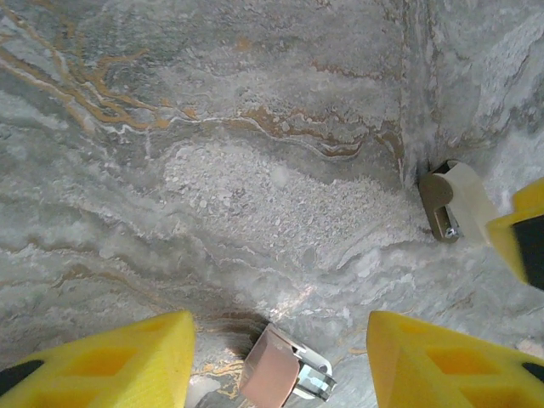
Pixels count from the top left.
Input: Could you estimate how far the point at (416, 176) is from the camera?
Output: Approx. 24.8 centimetres.
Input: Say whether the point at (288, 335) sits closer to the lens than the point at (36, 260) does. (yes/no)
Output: No.
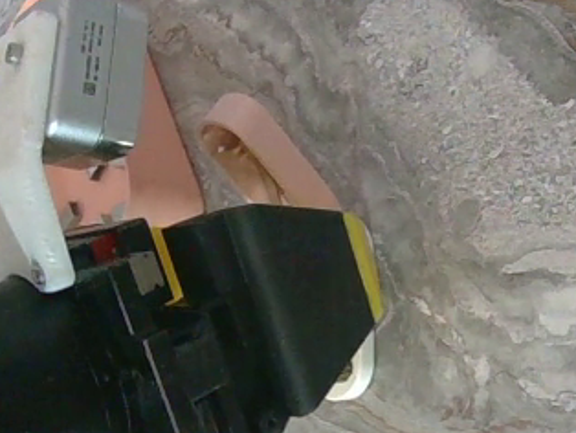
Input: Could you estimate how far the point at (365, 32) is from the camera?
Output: Approx. 28.6 centimetres.
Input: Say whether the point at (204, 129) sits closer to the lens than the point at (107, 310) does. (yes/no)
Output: No.
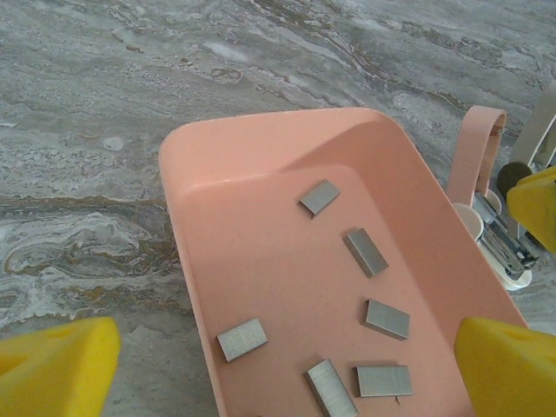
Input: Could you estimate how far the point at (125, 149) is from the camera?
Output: Approx. 18.9 centimetres.
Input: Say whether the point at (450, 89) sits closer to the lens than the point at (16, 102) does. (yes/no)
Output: No.
